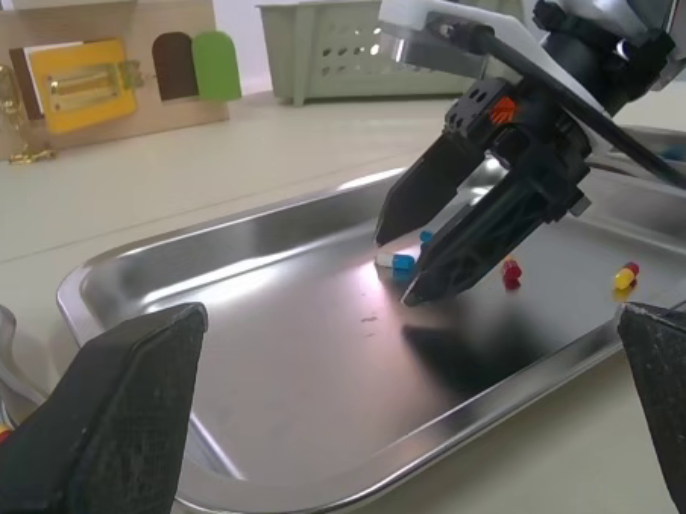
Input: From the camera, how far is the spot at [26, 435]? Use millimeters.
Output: 62 mm
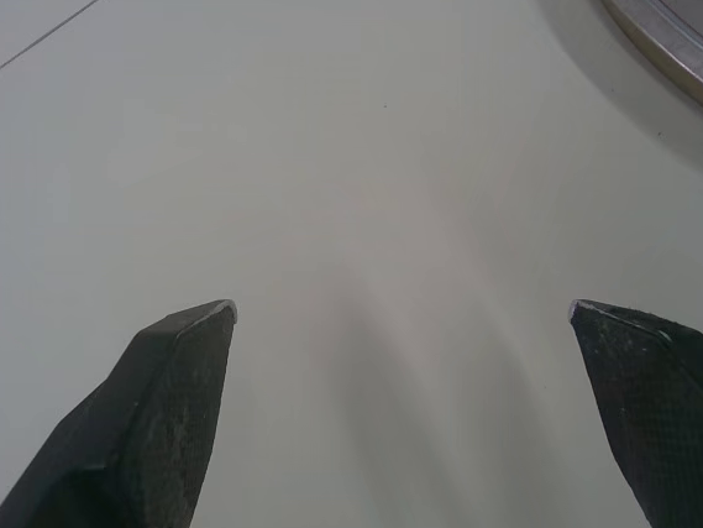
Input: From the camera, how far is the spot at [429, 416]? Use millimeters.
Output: 130 mm
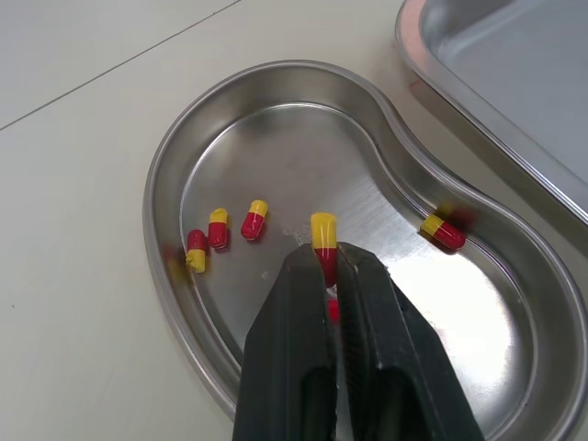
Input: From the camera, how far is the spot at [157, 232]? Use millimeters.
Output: 143 mm
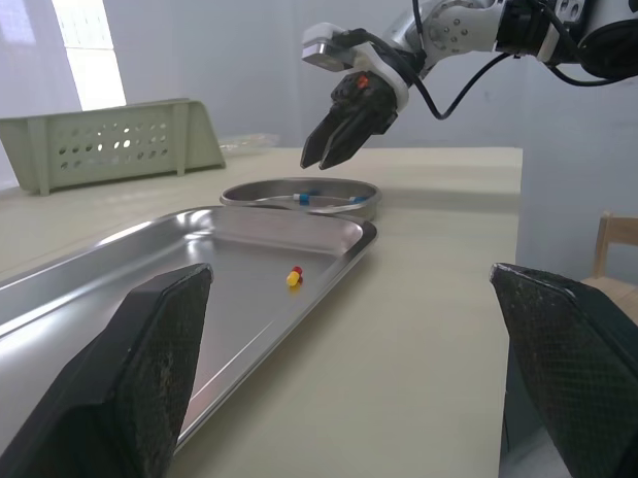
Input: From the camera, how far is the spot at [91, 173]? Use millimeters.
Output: 632 mm
